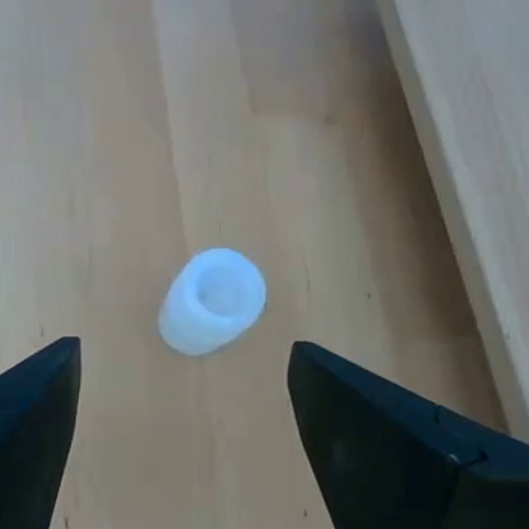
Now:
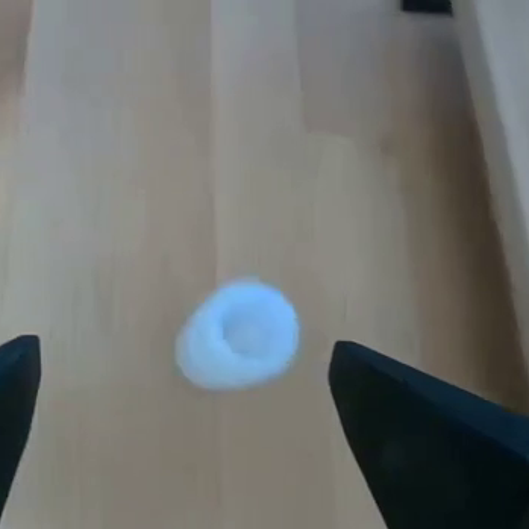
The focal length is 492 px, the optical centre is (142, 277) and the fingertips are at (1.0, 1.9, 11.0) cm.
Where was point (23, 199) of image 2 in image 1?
[0, 203]
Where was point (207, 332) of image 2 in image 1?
[185, 298]
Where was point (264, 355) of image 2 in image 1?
[238, 311]
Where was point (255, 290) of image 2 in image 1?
[222, 255]
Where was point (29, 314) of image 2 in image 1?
[19, 311]
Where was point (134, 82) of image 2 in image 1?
[90, 82]
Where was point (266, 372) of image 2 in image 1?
[241, 327]
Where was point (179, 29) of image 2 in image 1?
[127, 29]
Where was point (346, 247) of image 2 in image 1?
[301, 215]
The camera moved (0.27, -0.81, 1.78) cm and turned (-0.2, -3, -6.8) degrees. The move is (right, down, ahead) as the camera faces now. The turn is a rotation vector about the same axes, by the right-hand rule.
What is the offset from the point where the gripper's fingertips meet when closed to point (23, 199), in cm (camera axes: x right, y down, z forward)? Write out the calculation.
Match in image 1: (0, 203)
Lens distortion: small
Without the rotation = (0, 203) rotated by (0.2, 3, 6.8) degrees = (37, 188)
Disparity in x = 37 - 23 = 14 px
Pixels from centre = 37 - 142 = -105 px
Depth = (focal length × move right - pixels from centre × move ahead) / disparity = (492 × 0.27 - (-105) × 1.78) / 14 = (132.84 - (-186.9)) / 14 = 319.74 / 14 = 22.8 cm
Right of the camera = (x - centre x) × depth / focal length = (23 - 142) × 22.8 / 492 = -5.5 cm
Down from the camera = (y - centre y) × depth / focal length = (199 - 277) × 22.8 / 492 = -3.6 cm
From the fingertips = (right, down, depth) - fingertips = (-5.5, -3.6, 22.8) - (1.0, 1.9, 11.0) = (-6.5, -5.5, 11.8) cm
If I closed now, would that point be between the fingertips? no
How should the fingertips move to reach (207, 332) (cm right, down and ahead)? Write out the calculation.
Match in image 1: (185, 298)
Lens distortion: small
Without the rotation = (185, 298) rotated by (0.2, 3, 6.8) degrees = (208, 303)
Disparity in y = 303 - 332 = -29 px
Pixels from centre = 303 - 277 = 26 px
Depth = (focal length × move down - pixels from centre × move ahead) / disparity = (492 × (-0.81) - 26 × 1.78) / (-29) = (-398.52 - 46.28) / (-29) = -444.8 / (-29) = 15.3 cm
Right of the camera = (x - centre x) × depth / focal length = (207 - 142) × 15.3 / 492 = 2.0 cm
Down from the camera = (y - centre y) × depth / focal length = (332 - 277) × 15.3 / 492 = 1.7 cm
From the fingertips = (right, down, depth) - fingertips = (2.0, 1.7, 15.3) - (1.0, 1.9, 11.0) = (1.0, -0.2, 4.3) cm
If I closed now, would that point be between the fingertips? no
